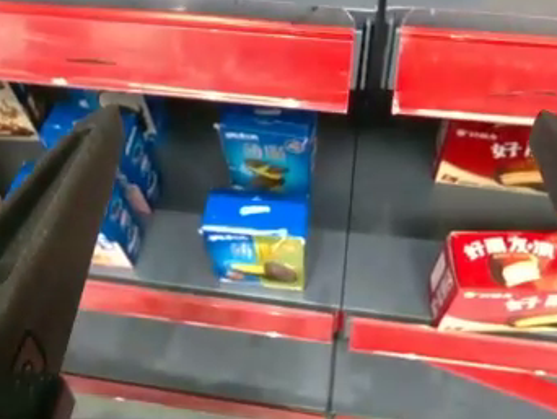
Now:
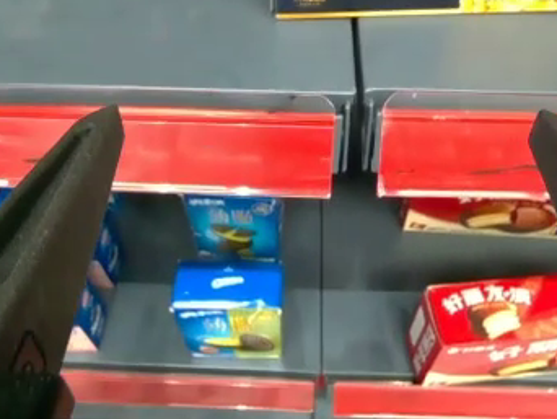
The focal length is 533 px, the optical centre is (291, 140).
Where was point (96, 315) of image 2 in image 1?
[133, 234]
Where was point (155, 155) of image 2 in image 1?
[183, 61]
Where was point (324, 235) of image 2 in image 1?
[356, 177]
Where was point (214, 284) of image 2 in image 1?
[242, 211]
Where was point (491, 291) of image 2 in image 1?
[514, 241]
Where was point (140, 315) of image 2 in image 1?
[174, 237]
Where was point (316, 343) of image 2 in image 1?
[338, 277]
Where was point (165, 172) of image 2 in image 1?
[191, 78]
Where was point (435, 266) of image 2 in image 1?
[463, 215]
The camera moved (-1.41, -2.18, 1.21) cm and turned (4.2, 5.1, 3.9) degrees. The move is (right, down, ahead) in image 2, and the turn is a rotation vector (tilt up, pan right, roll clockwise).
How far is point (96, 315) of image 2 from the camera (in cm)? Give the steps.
In image 1: (133, 234)
Lens distortion: small
With the camera's turn undone = (133, 234) rotated by (-4.2, -5.1, -3.9) degrees = (85, 291)
Parallax in y = 291 - 315 = -24 px
Pixels from centre = 291 - 140 = 151 px
Depth = (focal length * move down - pixels from centre * move ahead) / parallax = (533 * (-2.18) - 151 * 1.21) / (-24) = (-1161.94 - 182.71) / (-24) = -1344.65 / (-24) = 56.0 cm
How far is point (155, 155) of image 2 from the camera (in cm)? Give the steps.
In image 1: (183, 61)
Lens distortion: small
With the camera's turn undone = (183, 61) rotated by (-4.2, -5.1, -3.9) degrees = (130, 108)
Parallax in y = 108 - 155 = -47 px
Pixels from centre = 108 - 140 = -32 px
Depth = (focal length * move down - pixels from centre * move ahead) / parallax = (533 * (-2.18) - (-32) * 1.21) / (-47) = (-1161.94 - (-38.72)) / (-47) = -1123.22 / (-47) = 23.9 cm
